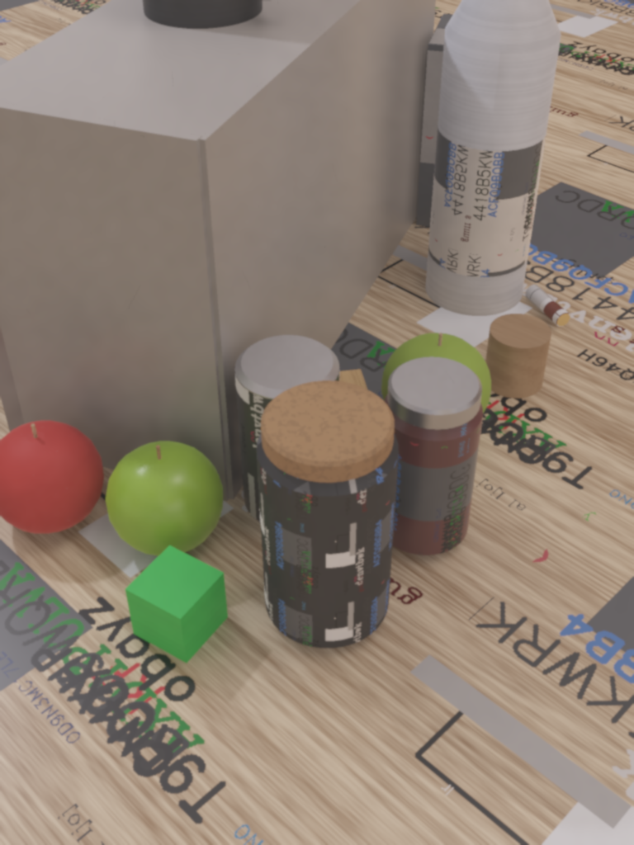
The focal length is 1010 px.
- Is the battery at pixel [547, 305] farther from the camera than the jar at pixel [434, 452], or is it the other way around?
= battery
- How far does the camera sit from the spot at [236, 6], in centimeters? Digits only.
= 67.3
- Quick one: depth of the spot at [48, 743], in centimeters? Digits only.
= 56.4
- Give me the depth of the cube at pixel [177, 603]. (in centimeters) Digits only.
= 58.7
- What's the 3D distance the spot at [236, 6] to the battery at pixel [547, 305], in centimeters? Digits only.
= 37.2
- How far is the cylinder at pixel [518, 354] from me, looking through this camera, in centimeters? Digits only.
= 77.3
